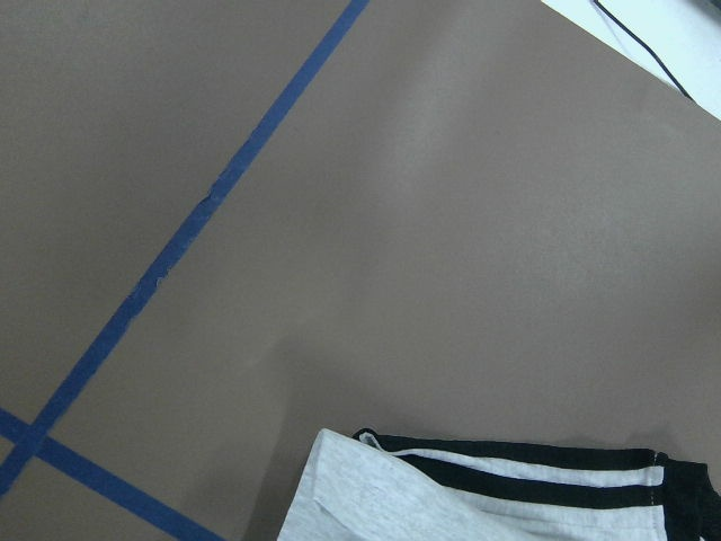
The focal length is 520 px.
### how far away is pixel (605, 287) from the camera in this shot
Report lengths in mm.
Maybe 328 millimeters.

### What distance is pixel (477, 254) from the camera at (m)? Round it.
Around 0.32 meters.

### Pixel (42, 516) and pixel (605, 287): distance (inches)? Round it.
About 13 inches.

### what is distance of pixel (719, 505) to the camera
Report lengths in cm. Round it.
Looks like 31 centimeters.

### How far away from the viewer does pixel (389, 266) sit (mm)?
Estimated at 302 millimeters.

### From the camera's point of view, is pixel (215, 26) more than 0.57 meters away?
No.

